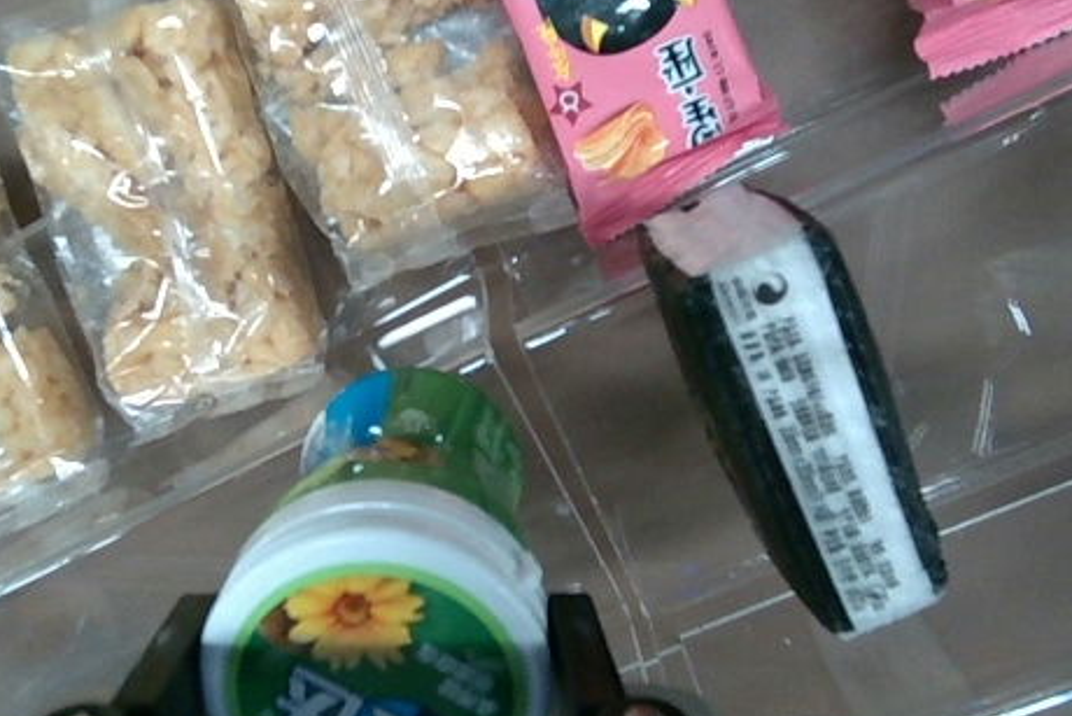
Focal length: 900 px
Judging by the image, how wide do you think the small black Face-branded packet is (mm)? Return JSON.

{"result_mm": 32}

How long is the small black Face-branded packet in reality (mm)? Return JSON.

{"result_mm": 88}

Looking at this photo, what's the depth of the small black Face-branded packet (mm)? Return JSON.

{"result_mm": 149}

